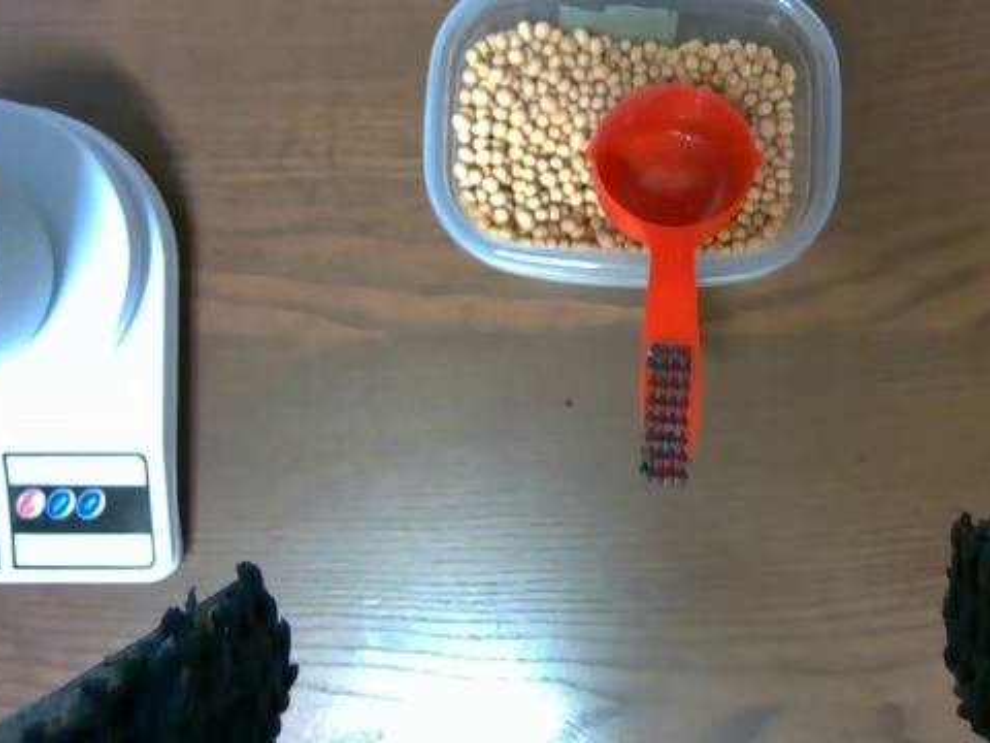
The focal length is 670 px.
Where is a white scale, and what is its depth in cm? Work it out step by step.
Pixel: (56, 502)
Edge pixels: (58, 114), (58, 580)
Size in pixels = 580 − 114 = 466 px
True size ≈ 21.5 cm
Distance = focal length × true size ÷ size in pixels = 670 × 21.5 ÷ 466 = 30.9 cm
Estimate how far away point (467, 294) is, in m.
0.328
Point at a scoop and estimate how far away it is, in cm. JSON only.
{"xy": [675, 157], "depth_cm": 27.3}
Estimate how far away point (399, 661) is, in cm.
32.5
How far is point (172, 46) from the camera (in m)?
0.331
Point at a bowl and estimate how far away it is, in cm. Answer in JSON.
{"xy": [11, 302], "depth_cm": 26.1}
